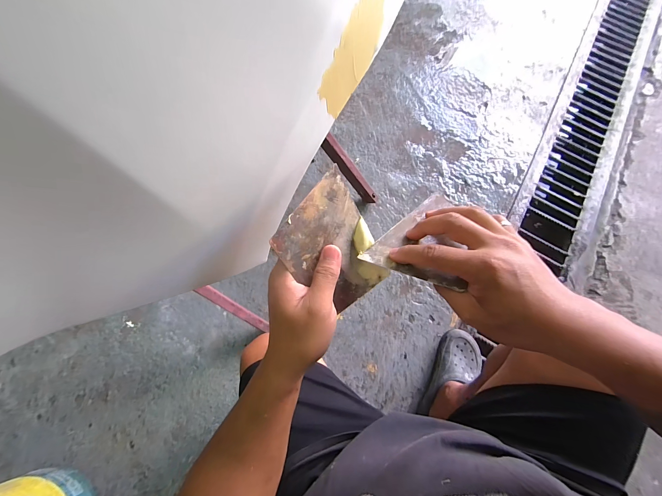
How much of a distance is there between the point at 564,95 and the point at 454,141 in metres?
0.584

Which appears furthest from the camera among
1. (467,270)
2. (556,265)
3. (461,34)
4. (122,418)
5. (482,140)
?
(461,34)

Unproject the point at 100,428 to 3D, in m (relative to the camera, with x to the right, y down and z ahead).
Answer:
(-0.640, 0.499, 0.776)

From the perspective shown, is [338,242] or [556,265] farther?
[556,265]

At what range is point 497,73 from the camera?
121.6 cm

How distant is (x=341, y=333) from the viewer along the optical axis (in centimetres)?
83.1

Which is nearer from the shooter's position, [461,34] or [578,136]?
[578,136]

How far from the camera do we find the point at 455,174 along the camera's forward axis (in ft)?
3.356

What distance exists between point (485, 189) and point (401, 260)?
897 mm

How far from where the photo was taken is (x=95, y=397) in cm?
79.9

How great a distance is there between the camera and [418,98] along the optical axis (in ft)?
3.723

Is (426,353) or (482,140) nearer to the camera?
(426,353)

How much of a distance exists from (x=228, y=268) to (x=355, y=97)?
1083 mm

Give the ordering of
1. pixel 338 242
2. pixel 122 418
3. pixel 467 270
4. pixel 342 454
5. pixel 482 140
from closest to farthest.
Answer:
pixel 467 270 < pixel 338 242 < pixel 342 454 < pixel 122 418 < pixel 482 140

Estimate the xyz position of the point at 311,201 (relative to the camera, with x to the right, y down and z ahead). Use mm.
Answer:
(-18, -44, 262)

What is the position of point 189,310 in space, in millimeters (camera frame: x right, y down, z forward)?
(-436, 192, 862)

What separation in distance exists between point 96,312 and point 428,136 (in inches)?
44.61

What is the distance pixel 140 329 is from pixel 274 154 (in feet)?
2.853

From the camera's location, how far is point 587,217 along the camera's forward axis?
100.3 centimetres

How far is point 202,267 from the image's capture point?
27.5cm

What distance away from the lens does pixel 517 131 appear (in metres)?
1.113

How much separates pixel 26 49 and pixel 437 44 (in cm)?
152.9

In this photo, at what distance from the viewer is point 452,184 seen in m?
1.007
